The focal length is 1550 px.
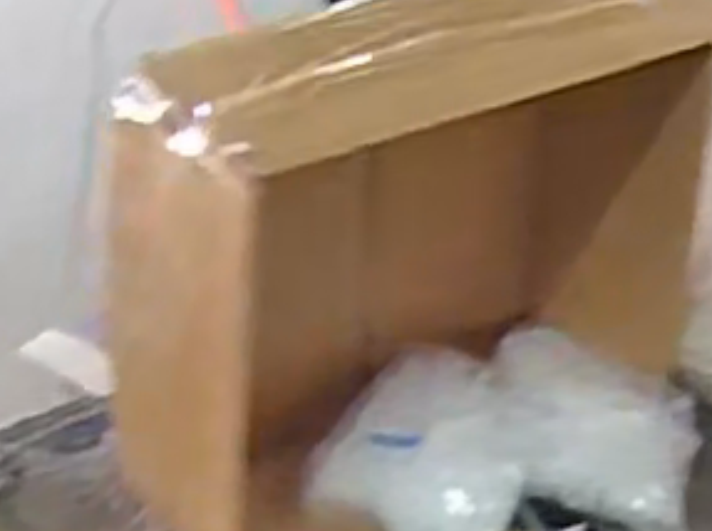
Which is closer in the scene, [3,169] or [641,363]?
[641,363]

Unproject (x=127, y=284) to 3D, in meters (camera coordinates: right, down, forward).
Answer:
(-0.156, 0.013, 1.055)

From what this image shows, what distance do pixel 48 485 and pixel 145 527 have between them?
0.106 metres

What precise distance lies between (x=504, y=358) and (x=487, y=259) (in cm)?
8.2

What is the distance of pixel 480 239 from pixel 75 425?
0.368m

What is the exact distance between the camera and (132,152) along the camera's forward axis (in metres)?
1.006

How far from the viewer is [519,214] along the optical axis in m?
1.247

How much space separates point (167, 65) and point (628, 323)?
0.435 meters

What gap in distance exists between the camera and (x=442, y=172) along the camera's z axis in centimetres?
121.3

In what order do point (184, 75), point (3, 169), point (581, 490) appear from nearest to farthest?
point (184, 75), point (581, 490), point (3, 169)

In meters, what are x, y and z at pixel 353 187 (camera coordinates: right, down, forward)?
(-0.002, -0.059, 1.185)

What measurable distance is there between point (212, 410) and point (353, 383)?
0.969 ft

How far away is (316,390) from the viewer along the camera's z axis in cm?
125.3

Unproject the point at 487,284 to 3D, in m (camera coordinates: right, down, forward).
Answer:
(0.106, 0.015, 1.269)

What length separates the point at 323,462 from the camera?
1.129 metres

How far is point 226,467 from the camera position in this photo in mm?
993

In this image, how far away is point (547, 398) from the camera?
1.219 m

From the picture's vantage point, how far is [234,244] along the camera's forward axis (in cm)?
91.1

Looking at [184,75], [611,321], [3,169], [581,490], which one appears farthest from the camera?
[3,169]

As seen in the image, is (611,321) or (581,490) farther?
(611,321)

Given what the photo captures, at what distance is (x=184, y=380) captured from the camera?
100.4cm

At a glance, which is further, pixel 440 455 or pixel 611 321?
pixel 611 321

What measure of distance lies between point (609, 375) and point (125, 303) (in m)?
0.399
